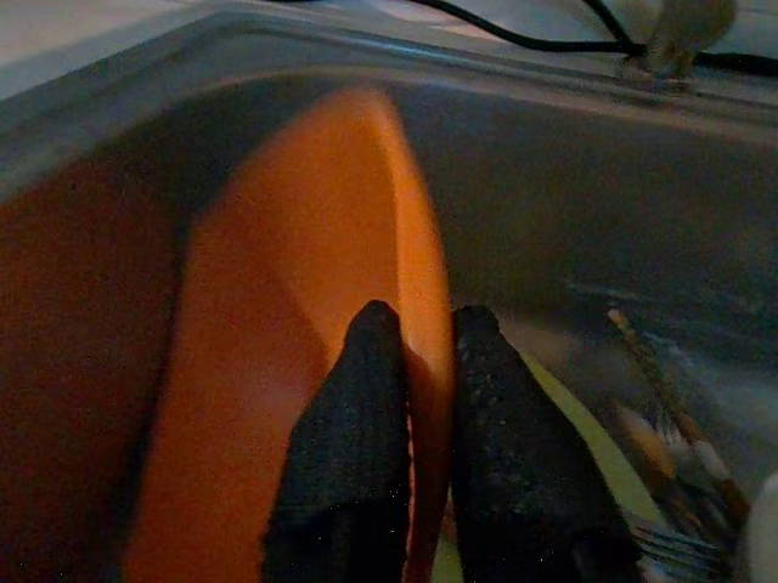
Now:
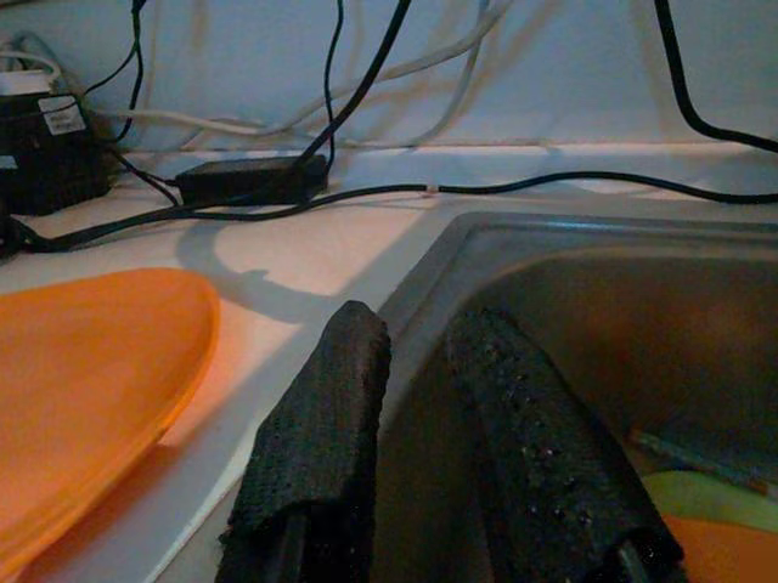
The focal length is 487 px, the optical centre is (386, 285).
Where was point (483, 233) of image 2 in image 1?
[240, 33]
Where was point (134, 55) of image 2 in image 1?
out of view
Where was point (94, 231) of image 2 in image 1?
out of view
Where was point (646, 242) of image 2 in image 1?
[424, 68]
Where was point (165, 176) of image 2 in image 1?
out of view
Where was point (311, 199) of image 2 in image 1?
out of view
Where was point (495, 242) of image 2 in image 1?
[251, 44]
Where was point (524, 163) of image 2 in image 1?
out of view
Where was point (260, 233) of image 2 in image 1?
out of view
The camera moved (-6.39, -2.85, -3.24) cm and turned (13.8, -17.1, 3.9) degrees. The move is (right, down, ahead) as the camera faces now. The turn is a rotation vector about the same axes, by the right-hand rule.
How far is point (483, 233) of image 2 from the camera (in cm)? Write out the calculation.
In image 1: (240, 33)
Lens distortion: small
With the camera's turn undone = (240, 33) rotated by (-13.8, 17.1, -3.9) degrees = (385, 180)
Disparity in x = 385 - 483 = -98 px
Pixels from centre = 385 - 386 = -1 px
Depth = (focal length · move right - pixels from centre · move ahead) / disparity = (487 · (-6.39) - (-1) · (-3.24)) / (-98) = (-3111.93 - 3.24) / (-98) = -3115.17 / (-98) = 31.8 cm
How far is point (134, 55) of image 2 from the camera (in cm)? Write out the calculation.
In image 1: out of view, so can't triangulate
Estimated depth ≈ 47.5 cm
